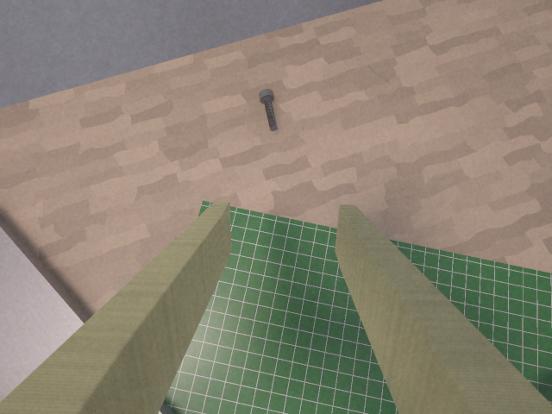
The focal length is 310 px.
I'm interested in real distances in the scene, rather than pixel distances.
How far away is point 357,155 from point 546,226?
14.5 centimetres

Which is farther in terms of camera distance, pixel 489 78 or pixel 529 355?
pixel 489 78

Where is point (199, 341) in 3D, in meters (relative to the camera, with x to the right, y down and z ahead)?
(-0.049, 0.086, 0.196)

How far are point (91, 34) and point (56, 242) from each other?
1524mm

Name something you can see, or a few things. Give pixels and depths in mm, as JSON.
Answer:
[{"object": "bolt", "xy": [268, 106], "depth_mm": 232}]

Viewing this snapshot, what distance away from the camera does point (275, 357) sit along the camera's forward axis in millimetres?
195

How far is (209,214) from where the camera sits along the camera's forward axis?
0.383 feet

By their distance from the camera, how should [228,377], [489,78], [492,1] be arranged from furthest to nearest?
[492,1] > [489,78] > [228,377]

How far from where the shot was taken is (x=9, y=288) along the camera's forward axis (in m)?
0.199

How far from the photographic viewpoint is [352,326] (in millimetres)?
201

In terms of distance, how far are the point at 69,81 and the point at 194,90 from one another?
1379 millimetres

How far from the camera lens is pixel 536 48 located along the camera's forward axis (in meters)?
0.261

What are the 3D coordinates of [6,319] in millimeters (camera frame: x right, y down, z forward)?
(-171, 72, 194)

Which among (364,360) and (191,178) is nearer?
(364,360)

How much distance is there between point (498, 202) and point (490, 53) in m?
0.132

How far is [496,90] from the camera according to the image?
0.820ft

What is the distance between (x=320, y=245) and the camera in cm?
21.4

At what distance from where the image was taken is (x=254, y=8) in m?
1.397
